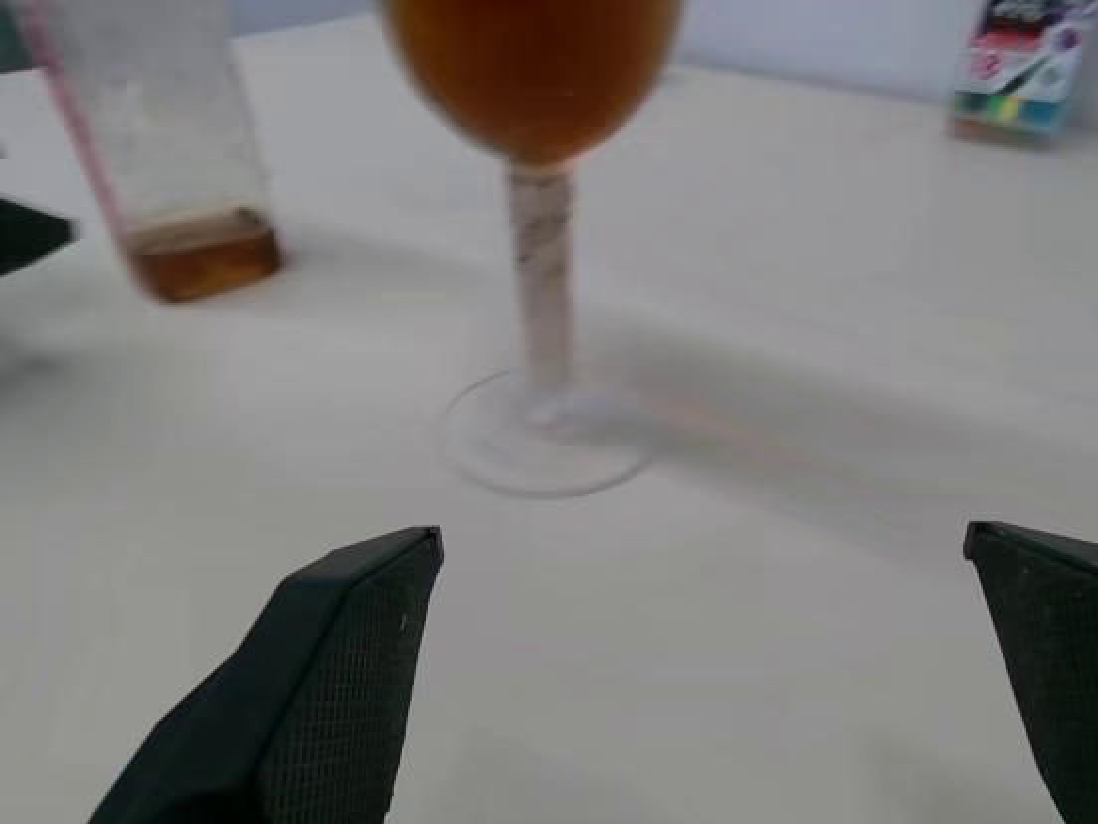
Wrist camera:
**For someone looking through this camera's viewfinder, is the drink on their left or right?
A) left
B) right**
A

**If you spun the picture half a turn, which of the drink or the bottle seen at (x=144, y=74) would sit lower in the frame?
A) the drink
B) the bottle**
B

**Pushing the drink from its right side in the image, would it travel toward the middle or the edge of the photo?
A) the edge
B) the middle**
A

